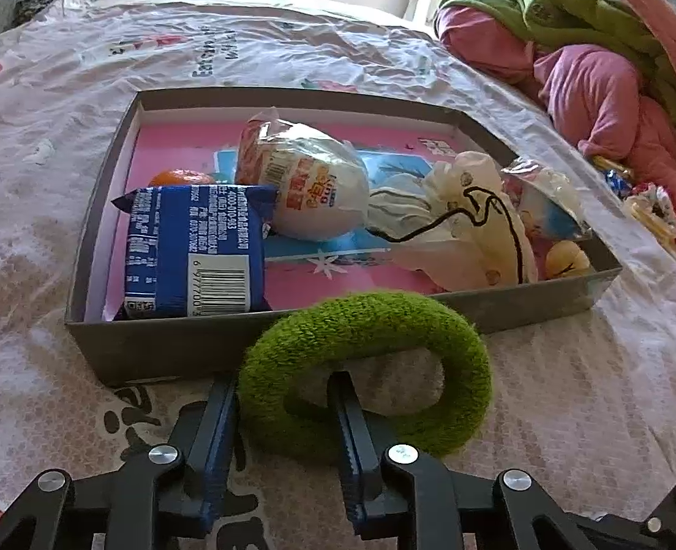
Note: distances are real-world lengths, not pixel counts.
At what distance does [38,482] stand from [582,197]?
50.2 cm

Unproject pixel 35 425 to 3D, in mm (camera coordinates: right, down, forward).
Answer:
(-103, 53, 92)

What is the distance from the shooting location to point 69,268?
5.79 inches

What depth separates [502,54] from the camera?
2.507ft

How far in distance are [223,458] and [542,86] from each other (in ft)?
3.071

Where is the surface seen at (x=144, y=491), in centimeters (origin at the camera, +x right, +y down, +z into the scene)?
(-3.6, 4.3, 5.8)

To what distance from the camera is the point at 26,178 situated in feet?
0.560

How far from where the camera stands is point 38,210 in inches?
6.34

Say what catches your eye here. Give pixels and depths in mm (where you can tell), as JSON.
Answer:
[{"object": "cream drawstring pouch", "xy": [471, 219], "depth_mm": 173}, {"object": "shallow grey box", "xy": [536, 305], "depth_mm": 177}, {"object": "fuzzy green ring", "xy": [368, 369]}, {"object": "wrapped egg-shaped toy", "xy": [311, 186], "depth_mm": 160}, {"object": "blue packet", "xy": [196, 249], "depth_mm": 126}]

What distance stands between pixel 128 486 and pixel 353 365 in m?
0.105

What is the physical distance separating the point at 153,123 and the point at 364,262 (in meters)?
0.201

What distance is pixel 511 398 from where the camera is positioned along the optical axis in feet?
0.498

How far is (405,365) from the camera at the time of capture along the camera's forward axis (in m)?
0.157

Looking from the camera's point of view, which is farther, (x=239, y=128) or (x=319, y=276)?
(x=239, y=128)

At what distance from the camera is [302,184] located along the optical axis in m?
0.159

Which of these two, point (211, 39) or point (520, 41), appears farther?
point (520, 41)

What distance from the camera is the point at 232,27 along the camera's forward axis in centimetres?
51.8

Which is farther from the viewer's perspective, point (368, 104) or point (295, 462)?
point (368, 104)
